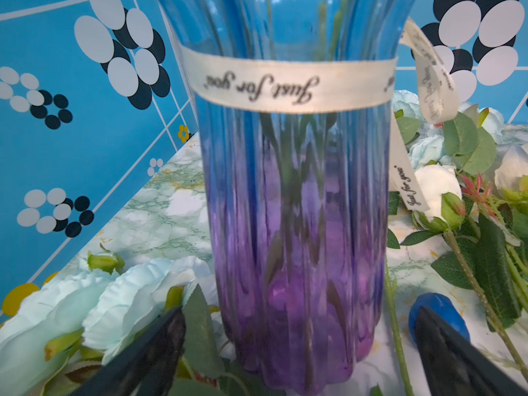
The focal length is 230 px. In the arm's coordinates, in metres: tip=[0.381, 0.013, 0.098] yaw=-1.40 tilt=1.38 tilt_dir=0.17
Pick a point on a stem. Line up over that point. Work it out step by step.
Stem: pixel (493, 318)
Spot straight below the gripper: (299, 385)
Gap right in the picture ≈ 0.142 m
Gap up in the picture ≈ 0.033 m
Picture right, in the arm's axes = (cos(yaw), sin(yaw)) = (cos(-1.40), sin(-1.40)) = (0.170, -0.985)
Picture up, in the arm's axes = (-sin(yaw), cos(yaw)) = (0.985, 0.170)
Move = gap right × picture right + gap up × picture up = 0.142 × (0.170, -0.985) + 0.033 × (0.985, 0.170) = (0.057, -0.134) m
Target = tip + move = (0.381, 0.013) + (0.057, -0.134) = (0.438, -0.121) m
Length of the move = √(0.057² + (-0.134)²) = 0.146 m
Lined up already (within 0.02 m)? 0.146 ≥ 0.02, so no
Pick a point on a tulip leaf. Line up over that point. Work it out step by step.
Tulip leaf: pixel (475, 161)
Spot straight below the gripper: (299, 385)
Gap right in the picture ≈ 0.177 m
Gap up in the picture ≈ 0.149 m
Picture right, in the arm's axes = (cos(yaw), sin(yaw)) = (cos(-1.40), sin(-1.40)) = (0.170, -0.985)
Picture up, in the arm's axes = (-sin(yaw), cos(yaw)) = (0.985, 0.170)
Move = gap right × picture right + gap up × picture up = 0.177 × (0.170, -0.985) + 0.149 × (0.985, 0.170) = (0.177, -0.149) m
Target = tip + move = (0.381, 0.013) + (0.177, -0.149) = (0.558, -0.136) m
Length of the move = √(0.177² + (-0.149)²) = 0.231 m
Lined up already (within 0.02 m)? 0.231 ≥ 0.02, so no
